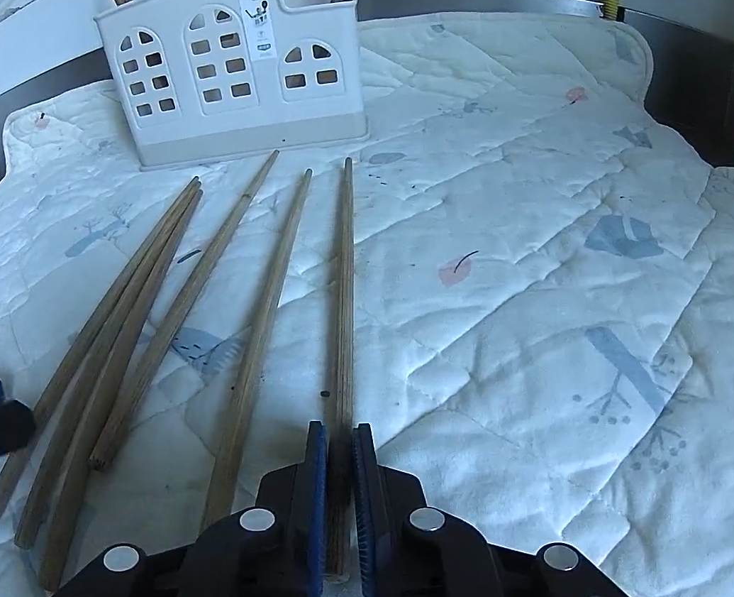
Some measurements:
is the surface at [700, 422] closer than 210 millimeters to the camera Yes
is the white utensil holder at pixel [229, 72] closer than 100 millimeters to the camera No
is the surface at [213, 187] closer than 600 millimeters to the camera Yes
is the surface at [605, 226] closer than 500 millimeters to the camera Yes
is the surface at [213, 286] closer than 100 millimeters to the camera No
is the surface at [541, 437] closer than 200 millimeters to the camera Yes
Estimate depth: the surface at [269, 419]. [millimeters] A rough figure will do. 136 millimeters
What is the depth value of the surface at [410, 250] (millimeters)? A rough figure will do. 199 millimeters
